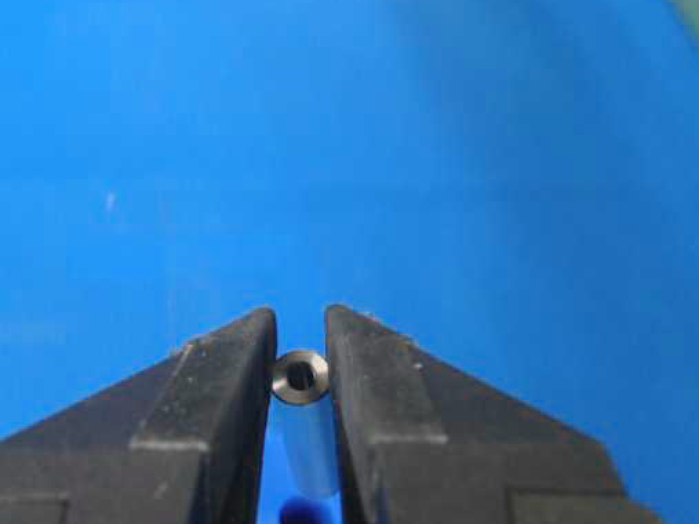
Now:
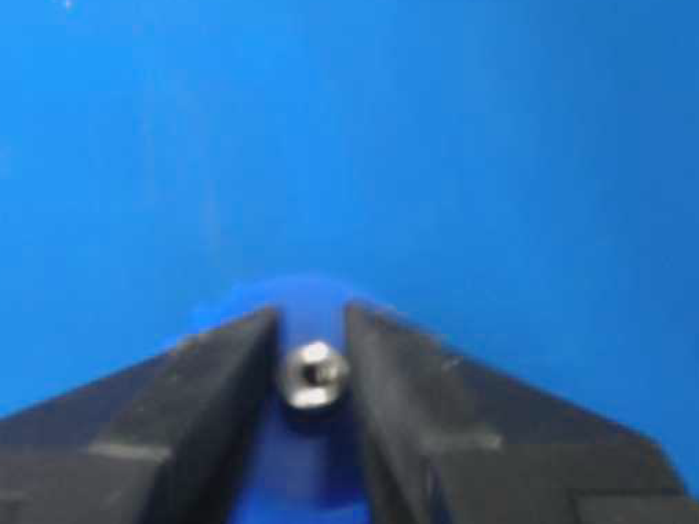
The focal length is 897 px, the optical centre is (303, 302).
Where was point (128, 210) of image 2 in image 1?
hidden
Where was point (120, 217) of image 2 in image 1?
hidden
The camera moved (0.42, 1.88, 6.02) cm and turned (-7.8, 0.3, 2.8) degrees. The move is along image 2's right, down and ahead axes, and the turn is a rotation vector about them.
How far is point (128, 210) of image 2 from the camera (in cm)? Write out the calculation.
Match in image 1: hidden, so can't triangulate
Estimated depth ≈ 20.7 cm
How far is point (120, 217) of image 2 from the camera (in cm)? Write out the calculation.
Match in image 1: hidden, so can't triangulate
Estimated depth ≈ 20.7 cm
